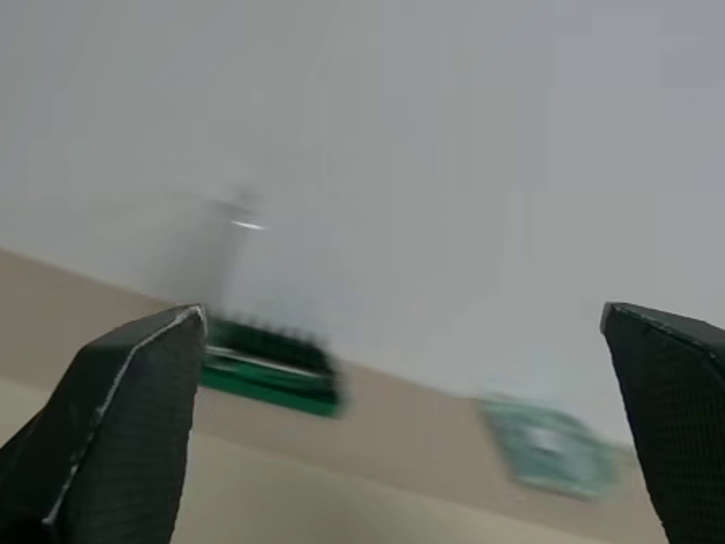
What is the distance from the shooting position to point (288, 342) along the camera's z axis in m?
0.651

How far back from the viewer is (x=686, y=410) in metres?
0.079

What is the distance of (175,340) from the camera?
0.090 m

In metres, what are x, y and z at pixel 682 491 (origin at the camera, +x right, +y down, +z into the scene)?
(0.040, 0.028, 0.080)

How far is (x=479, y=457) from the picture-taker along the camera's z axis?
25.77 inches

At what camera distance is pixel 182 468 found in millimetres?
92

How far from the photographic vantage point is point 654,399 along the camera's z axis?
8.8 centimetres

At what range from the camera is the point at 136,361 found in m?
0.075

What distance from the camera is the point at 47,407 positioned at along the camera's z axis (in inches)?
2.59

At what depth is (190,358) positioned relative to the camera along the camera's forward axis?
9.6cm

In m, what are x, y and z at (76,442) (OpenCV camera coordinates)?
(-0.028, 0.017, 0.061)
